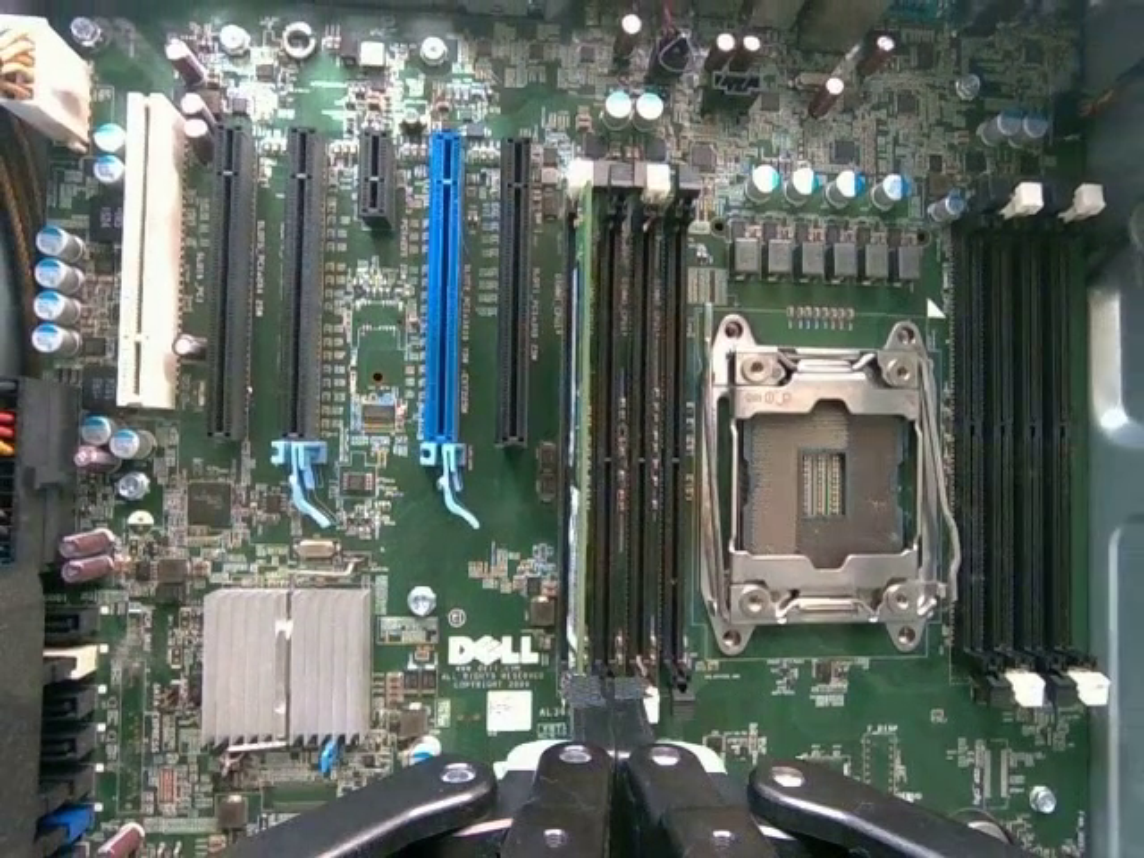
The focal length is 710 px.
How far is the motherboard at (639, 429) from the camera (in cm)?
21.5
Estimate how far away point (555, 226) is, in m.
0.21
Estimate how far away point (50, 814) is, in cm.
18.9
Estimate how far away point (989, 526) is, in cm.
22.0
